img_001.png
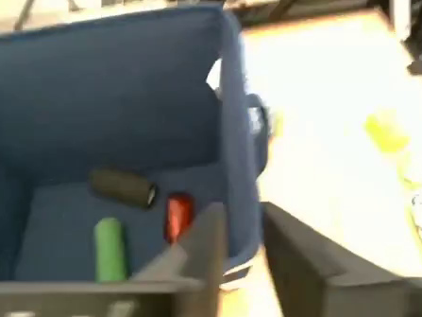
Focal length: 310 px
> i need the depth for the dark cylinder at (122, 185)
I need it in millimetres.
roughly 456 millimeters
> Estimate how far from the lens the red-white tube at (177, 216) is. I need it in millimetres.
roughly 415 millimeters
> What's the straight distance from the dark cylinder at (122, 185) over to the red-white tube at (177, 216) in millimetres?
roughly 103 millimeters
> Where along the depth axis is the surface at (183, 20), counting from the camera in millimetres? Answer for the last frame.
roughly 316 millimeters
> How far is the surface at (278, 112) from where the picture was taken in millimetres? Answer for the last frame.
roughly 531 millimeters
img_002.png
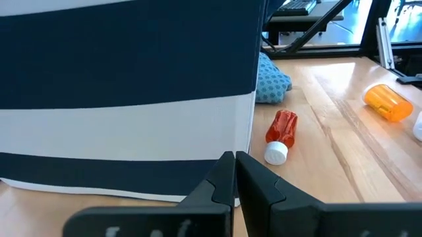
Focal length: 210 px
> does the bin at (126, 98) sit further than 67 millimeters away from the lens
yep
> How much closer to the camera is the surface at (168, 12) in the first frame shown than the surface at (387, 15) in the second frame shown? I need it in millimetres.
275 millimeters
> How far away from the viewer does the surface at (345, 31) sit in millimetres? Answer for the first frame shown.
roughly 655 millimeters
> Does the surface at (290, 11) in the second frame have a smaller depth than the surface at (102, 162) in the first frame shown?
nope
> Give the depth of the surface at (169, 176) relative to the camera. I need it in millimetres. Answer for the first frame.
roughly 498 millimeters
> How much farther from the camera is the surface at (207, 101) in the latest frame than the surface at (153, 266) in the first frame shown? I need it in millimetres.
91 millimeters
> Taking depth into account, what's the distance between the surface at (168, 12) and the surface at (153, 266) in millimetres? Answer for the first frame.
roughly 306 millimeters
